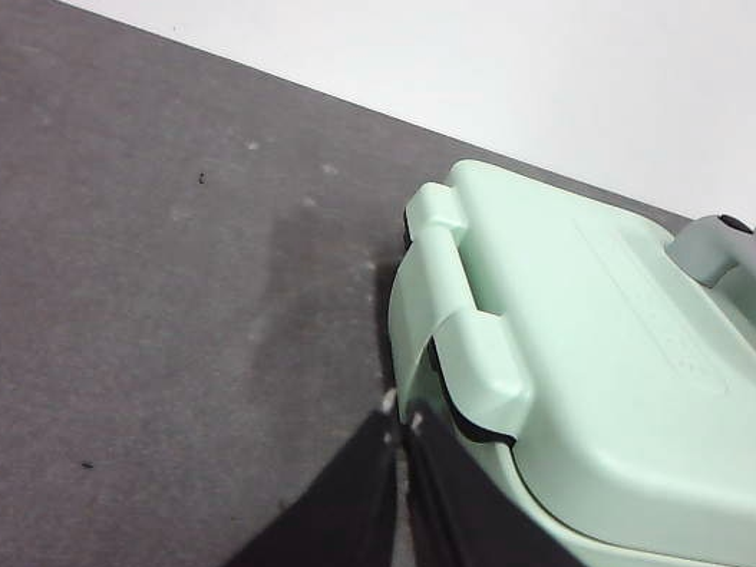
How far left/right must the TCP travel to sit in line with the lid at (660,437)?
A) right: 91mm
B) left: 91mm
-> A)
Looking down the gripper's axis, how far ahead of the tips is the lid at (660,437)?
A) 93mm
B) 175mm
C) 49mm
-> A)
